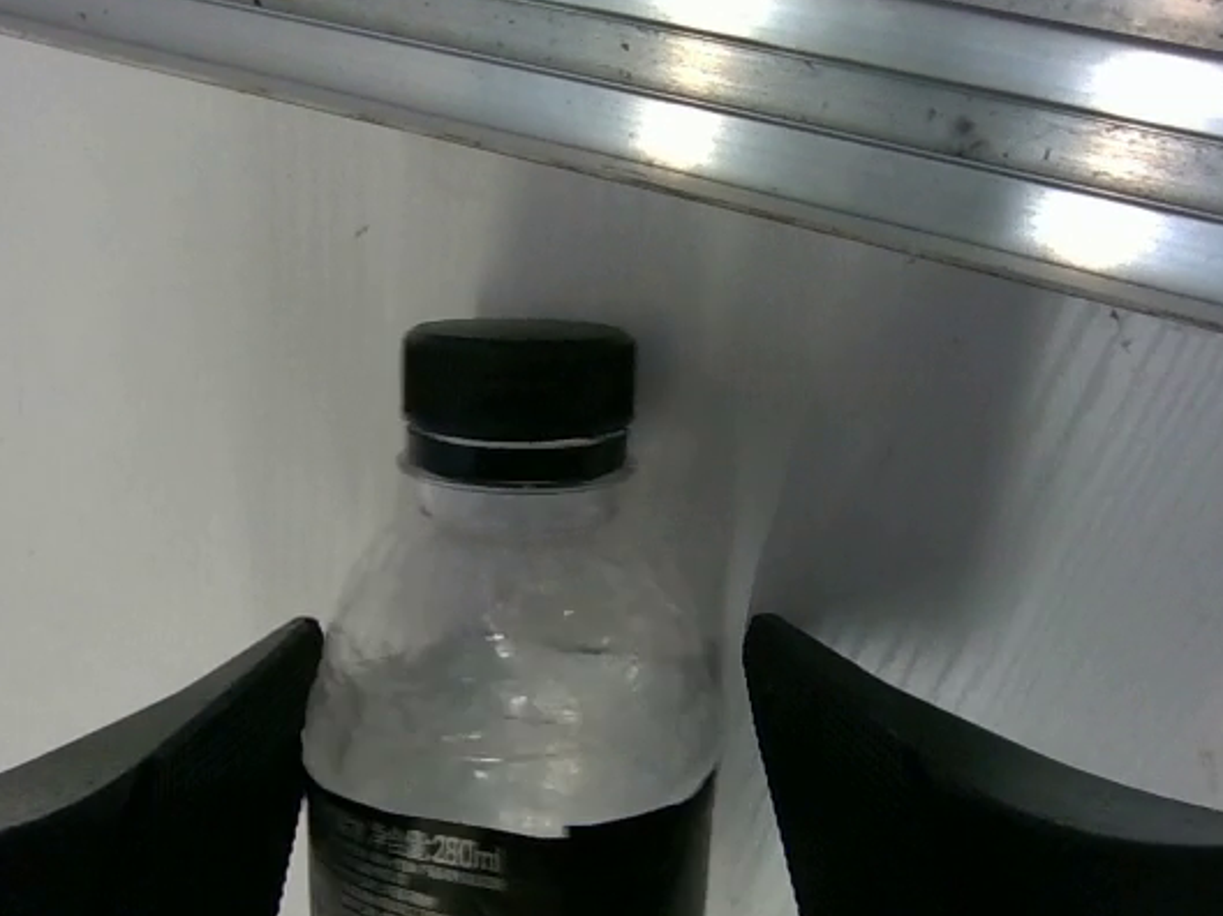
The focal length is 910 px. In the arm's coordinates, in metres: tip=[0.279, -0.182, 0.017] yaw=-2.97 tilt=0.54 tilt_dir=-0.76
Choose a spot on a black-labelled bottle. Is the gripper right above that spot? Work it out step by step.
Black-labelled bottle: pixel (509, 739)
Going straight down, the gripper lands at: (537, 607)
Gap right in the image ≈ 0.010 m (measured parallel to the ground, though from here the point appears left of the landing spot)
Gap up in the image ≈ 0.006 m (measured parallel to the ground, though from here the point appears below the landing spot)
Image right, in the arm's axes = (cos(yaw), sin(yaw)) = (cos(-2.97), sin(-2.97)) = (-0.985, -0.171)
Image up, in the arm's axes = (-sin(yaw), cos(yaw)) = (0.171, -0.985)
Move = gap right * image right + gap up * image up = 0.010 * (-0.985, -0.171) + 0.006 * (0.171, -0.985) = (-0.009, -0.008) m
New position = tip + move = (0.279, -0.182) + (-0.009, -0.008) = (0.270, -0.190) m
Length of the move = sqrt((-0.009)^2 + (-0.008)^2) = 0.012 m
Lined up (within 0.02 m)? 0.012 < 0.02, so yes
